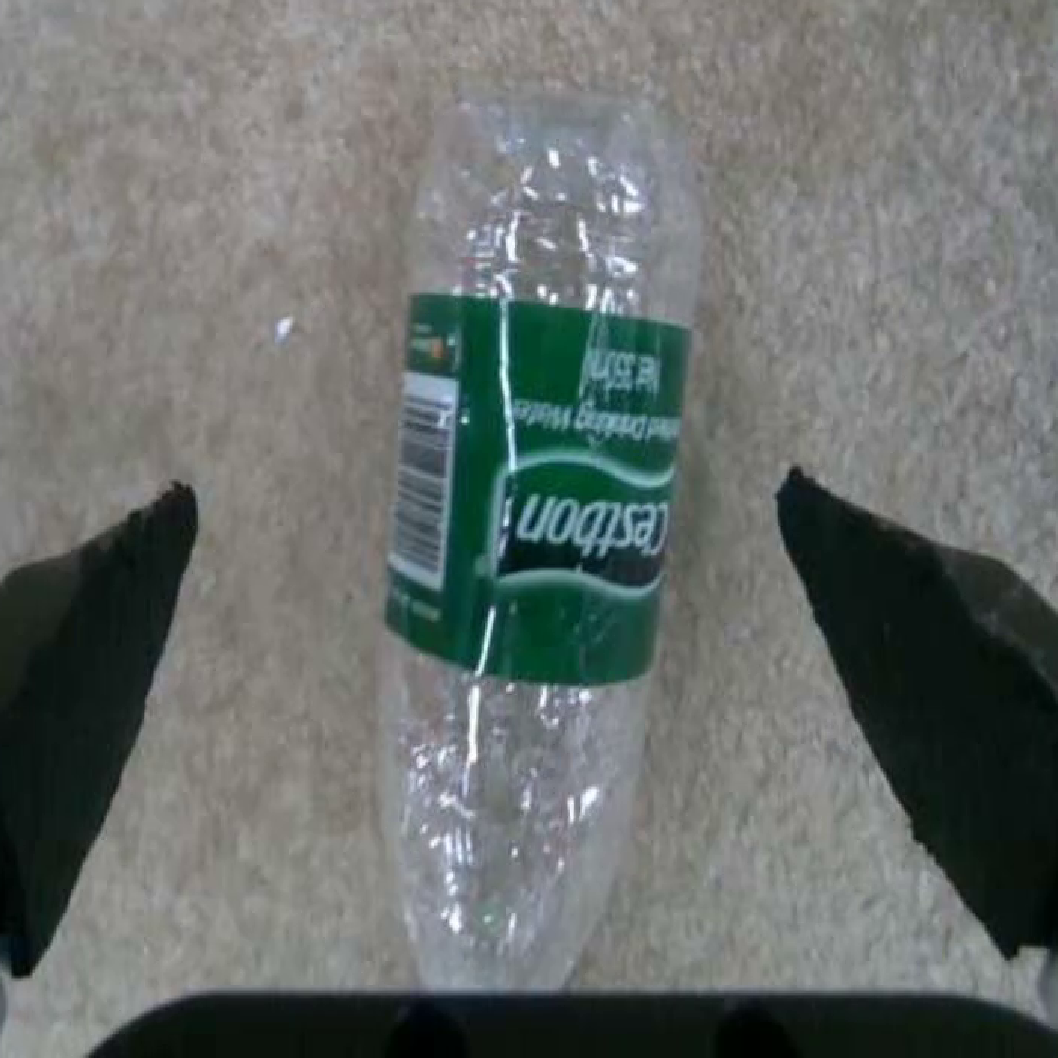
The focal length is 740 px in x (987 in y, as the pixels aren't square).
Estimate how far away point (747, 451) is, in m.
0.181
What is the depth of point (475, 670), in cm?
14.4
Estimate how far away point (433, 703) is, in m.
0.151
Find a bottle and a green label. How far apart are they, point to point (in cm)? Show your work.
Bottle: pixel (556, 216), depth ≈ 13.8 cm
Green label: pixel (541, 410), depth ≈ 13.4 cm
Offset across the image ≈ 2.8 cm
Depth offset = 13.8 - 13.4 = 0.4 cm
Distance = sqrt(offset across the image^2 + depth offset^2) = sqrt(2.8^2 + 0.4^2) = 2.8 cm
